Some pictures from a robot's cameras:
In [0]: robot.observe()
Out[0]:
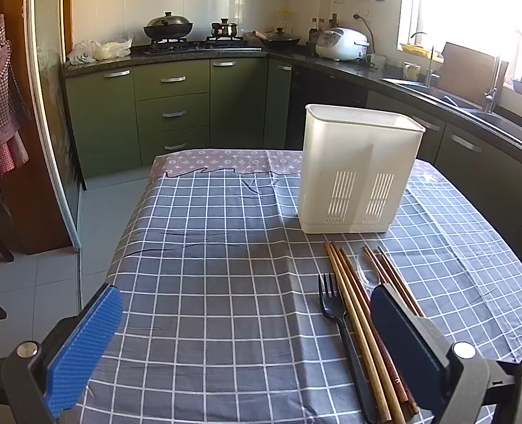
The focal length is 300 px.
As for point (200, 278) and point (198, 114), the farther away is point (198, 114).
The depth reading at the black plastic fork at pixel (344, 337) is 10.3 inches.
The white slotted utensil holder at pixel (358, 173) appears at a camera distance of 13.3 inches.
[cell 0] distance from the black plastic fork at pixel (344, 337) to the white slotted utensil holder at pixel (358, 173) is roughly 7.3 inches
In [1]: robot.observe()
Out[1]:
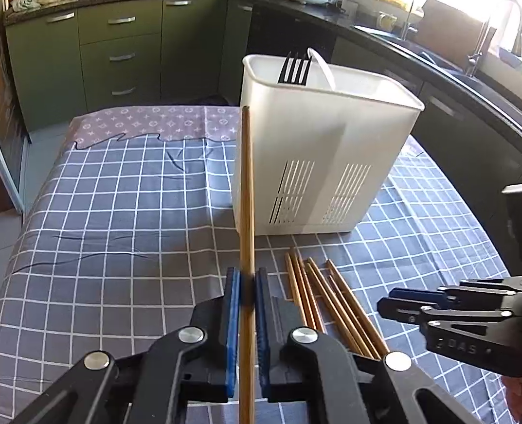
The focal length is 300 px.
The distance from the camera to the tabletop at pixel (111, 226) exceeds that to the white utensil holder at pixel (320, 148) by 2.0 inches.
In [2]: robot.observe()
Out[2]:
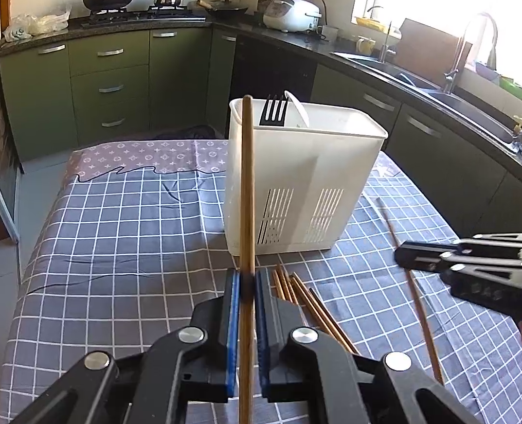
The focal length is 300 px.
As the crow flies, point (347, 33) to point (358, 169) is 63.1 inches.
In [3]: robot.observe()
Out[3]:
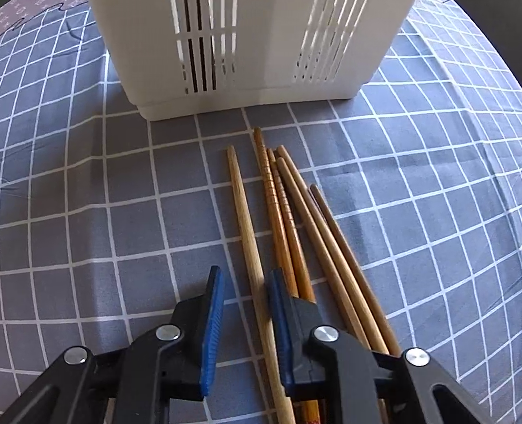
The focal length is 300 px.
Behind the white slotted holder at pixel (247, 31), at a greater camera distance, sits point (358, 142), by 2.2 inches.
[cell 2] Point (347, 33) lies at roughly 57.6 inches from the camera.
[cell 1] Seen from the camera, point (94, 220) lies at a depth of 10.6 inches.
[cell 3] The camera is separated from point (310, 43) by 4.6 inches.
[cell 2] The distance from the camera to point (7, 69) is 38.4 inches.
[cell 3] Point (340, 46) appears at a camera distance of 4.7 inches.
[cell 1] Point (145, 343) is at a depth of 7.9 inches.
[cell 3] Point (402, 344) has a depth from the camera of 5.0 inches.
